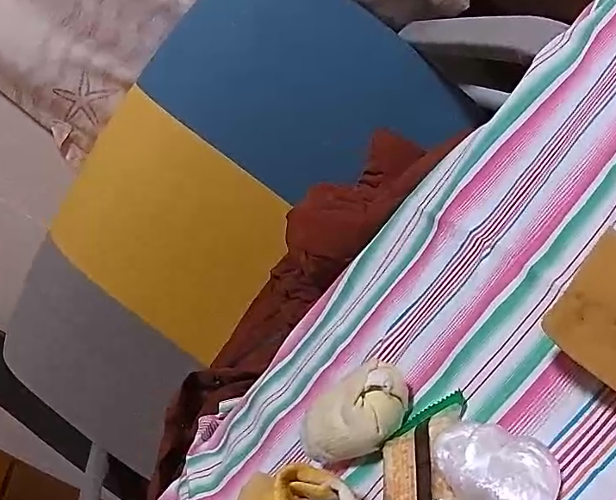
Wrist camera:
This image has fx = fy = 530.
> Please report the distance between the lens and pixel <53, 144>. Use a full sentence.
The distance from the camera to pixel <53, 144> is 120.1 centimetres.
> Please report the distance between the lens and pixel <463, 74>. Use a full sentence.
The distance from the camera to pixel <463, 74> is 95.5 centimetres.
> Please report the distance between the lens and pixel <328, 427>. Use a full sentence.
The distance from the camera to pixel <328, 427> is 31.7 centimetres.
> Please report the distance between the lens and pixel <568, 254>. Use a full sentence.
The distance from the camera to pixel <568, 254> is 29.0 centimetres.
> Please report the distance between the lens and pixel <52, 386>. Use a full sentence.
The distance from the camera to pixel <52, 386> is 115.9 centimetres.
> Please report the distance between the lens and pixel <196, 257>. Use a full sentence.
The distance from the camera to pixel <196, 257> is 103.1 centimetres.
